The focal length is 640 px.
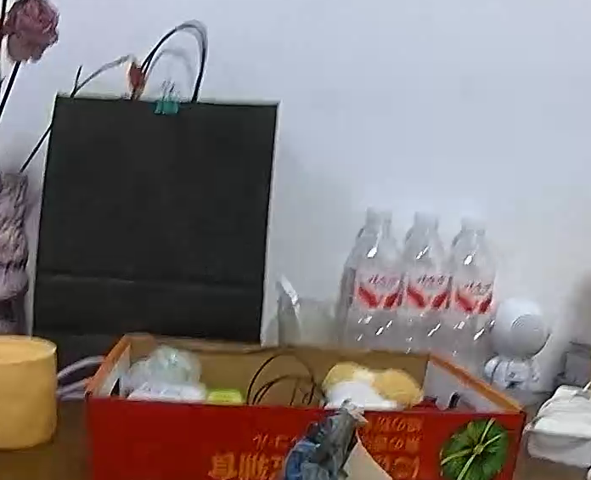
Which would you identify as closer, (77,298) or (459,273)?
(77,298)

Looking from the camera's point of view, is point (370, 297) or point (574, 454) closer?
point (574, 454)

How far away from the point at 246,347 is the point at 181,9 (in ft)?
1.42

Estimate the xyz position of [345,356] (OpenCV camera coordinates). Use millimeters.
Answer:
(51, 120, 647)

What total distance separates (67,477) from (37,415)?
7.7 cm

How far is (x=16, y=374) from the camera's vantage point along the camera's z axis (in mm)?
460

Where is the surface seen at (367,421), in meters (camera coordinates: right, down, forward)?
(0.050, 0.125, 0.425)

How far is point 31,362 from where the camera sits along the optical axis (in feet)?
1.54

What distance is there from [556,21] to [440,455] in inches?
26.33

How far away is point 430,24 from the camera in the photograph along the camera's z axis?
2.623ft

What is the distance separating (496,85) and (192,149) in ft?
1.38

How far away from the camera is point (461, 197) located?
81.2cm

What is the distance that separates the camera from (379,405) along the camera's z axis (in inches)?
21.26

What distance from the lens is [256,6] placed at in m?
0.77

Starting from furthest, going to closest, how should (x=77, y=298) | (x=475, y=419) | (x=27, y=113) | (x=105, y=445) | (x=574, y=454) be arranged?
(x=27, y=113)
(x=77, y=298)
(x=574, y=454)
(x=475, y=419)
(x=105, y=445)

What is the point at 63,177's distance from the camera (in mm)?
648

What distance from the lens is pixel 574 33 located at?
0.82 m
